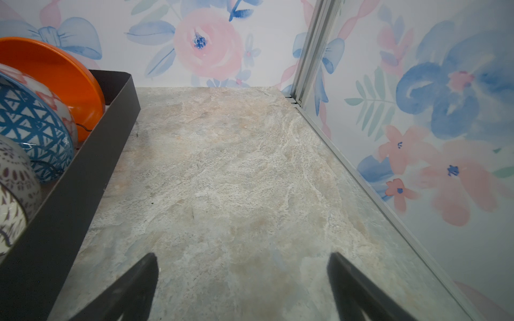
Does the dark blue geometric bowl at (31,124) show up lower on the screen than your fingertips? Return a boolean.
False.
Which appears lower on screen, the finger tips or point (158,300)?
Point (158,300).
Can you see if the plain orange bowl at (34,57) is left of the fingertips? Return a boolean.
True
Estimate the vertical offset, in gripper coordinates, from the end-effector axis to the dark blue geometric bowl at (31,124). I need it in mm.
Up: 46 mm.
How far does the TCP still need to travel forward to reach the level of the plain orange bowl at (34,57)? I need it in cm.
16.8 cm.
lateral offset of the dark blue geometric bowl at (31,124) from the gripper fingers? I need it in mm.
Left: 178 mm.
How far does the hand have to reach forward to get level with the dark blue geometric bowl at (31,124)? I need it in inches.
3.5 in.
